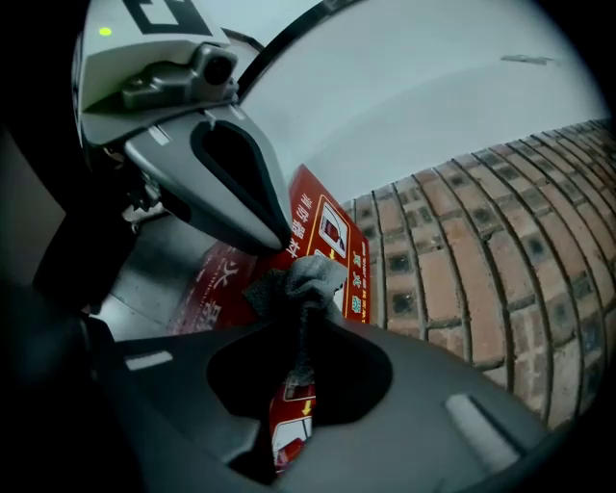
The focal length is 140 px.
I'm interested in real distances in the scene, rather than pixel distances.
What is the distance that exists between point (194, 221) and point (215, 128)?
6.0 centimetres

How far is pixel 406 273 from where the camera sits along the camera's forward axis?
21.6 cm

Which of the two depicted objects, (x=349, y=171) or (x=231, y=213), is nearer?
(x=231, y=213)

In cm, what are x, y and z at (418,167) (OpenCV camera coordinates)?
(30.1, -19.9, 30.7)

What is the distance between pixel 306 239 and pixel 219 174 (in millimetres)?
100

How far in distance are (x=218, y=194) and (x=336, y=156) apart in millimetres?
391

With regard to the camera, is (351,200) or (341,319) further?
(351,200)

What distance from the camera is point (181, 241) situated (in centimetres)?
50.1

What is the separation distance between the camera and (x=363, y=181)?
15.46 inches

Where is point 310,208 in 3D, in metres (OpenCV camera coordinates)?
(0.006, -0.039, 0.170)

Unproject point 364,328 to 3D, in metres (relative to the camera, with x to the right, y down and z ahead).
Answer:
(0.034, 0.050, 0.072)

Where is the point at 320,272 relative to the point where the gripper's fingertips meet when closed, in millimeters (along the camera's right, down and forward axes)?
(20, -26, 13)

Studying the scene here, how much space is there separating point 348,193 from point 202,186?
0.436 metres

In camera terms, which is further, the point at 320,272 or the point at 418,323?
the point at 418,323

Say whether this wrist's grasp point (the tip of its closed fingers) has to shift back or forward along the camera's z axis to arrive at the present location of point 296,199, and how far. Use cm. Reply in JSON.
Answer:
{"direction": "forward", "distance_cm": 4.8}

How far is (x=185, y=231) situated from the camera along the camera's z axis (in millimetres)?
522

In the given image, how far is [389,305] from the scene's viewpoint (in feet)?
0.677

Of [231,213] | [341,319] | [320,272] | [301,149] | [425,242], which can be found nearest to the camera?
[231,213]

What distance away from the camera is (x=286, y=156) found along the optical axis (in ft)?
1.818

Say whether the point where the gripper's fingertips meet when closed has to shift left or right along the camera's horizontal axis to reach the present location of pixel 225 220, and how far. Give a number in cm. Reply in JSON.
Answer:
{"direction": "left", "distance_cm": 3.3}

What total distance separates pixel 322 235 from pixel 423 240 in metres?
0.201

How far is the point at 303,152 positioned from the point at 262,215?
1.809ft

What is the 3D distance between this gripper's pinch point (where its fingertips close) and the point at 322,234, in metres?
0.096

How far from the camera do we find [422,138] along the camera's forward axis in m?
0.262

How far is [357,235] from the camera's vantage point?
256 mm

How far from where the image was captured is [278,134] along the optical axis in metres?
0.491

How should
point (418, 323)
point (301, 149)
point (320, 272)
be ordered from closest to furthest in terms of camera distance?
point (320, 272), point (418, 323), point (301, 149)
